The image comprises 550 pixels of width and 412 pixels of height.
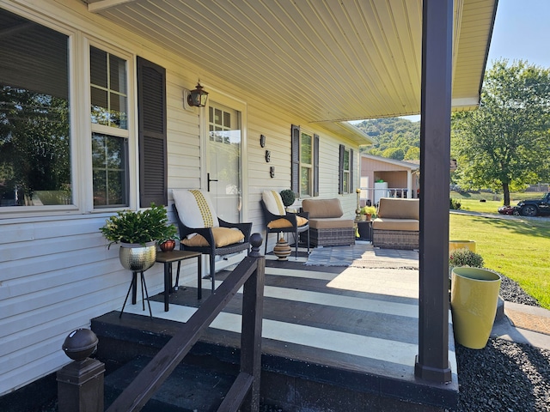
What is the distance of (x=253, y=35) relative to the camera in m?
3.02

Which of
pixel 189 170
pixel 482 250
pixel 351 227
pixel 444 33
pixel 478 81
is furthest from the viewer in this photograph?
pixel 482 250

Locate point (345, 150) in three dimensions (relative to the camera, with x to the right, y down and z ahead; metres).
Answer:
(2.06, -1.63, 10.11)

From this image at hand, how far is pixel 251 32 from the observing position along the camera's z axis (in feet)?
9.69

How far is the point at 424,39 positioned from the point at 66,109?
2314 mm

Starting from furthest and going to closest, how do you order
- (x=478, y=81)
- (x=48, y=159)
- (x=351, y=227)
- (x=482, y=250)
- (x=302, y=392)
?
(x=482, y=250) > (x=351, y=227) > (x=478, y=81) > (x=48, y=159) > (x=302, y=392)

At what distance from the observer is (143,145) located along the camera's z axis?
3.05 m

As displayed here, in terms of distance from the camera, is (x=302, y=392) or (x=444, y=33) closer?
(x=444, y=33)

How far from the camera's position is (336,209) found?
652 cm

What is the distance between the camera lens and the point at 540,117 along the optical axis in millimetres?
17953

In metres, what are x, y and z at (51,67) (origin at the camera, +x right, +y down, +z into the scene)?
(-1.51, -0.94, 2.31)

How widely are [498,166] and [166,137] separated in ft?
68.1

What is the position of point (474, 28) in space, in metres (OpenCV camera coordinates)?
(1.81, -1.61, 3.12)

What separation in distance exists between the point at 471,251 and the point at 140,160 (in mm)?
3420

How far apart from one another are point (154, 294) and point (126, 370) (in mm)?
1015

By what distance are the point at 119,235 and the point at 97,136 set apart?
807 mm

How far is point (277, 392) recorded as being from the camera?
1.98 m

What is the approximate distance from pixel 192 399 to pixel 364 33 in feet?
10.1

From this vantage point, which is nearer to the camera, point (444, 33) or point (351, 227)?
point (444, 33)

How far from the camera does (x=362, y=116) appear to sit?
21.9ft

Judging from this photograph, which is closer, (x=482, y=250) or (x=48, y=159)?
(x=48, y=159)

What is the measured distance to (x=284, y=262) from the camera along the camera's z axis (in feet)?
15.7

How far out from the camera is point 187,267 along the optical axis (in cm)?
367
